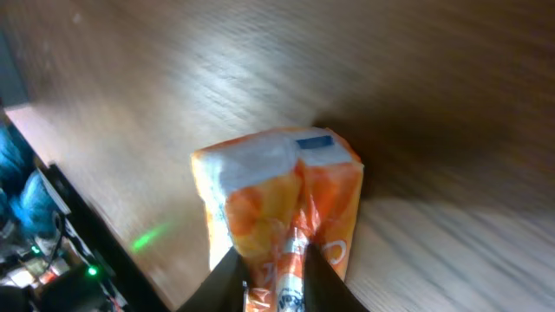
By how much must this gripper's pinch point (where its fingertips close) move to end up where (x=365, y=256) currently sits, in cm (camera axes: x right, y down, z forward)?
(3.4, 0.3, 0.9)

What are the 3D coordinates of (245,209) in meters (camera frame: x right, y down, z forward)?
(-0.007, 0.014, 0.072)

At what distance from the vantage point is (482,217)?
74 millimetres

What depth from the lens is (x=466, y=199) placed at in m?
0.07

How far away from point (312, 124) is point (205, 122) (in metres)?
0.06

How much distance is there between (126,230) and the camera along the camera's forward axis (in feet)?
1.02

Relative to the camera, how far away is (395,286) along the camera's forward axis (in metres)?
0.10

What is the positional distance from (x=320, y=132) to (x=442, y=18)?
43 millimetres

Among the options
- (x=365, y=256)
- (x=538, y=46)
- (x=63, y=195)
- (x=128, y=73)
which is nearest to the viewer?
(x=538, y=46)

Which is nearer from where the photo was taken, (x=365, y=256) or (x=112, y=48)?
(x=365, y=256)

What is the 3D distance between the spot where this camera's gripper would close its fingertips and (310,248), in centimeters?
1.6

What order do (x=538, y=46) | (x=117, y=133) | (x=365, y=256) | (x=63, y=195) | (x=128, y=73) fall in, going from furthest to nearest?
(x=63, y=195)
(x=117, y=133)
(x=128, y=73)
(x=365, y=256)
(x=538, y=46)

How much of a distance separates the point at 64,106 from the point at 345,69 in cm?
30.7

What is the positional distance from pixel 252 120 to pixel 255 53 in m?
0.03

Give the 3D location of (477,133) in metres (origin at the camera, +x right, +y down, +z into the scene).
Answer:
(0.049, -0.005, 0.067)

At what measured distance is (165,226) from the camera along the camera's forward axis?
0.743 feet

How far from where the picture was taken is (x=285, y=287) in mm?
83

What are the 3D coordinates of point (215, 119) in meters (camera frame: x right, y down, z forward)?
(-0.027, -0.017, 0.130)

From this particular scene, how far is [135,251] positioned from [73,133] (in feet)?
0.48

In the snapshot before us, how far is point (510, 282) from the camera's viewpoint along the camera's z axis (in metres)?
0.07

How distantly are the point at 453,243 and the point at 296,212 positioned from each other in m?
0.05

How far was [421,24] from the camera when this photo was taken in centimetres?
6.6

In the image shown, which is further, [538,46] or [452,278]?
[452,278]

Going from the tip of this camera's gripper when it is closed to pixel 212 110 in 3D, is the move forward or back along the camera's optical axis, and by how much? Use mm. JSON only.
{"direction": "forward", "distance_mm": 34}

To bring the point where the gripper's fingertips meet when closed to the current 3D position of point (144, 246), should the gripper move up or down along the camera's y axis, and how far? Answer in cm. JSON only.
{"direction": "down", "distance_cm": 6.0}

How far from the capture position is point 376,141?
0.08 metres
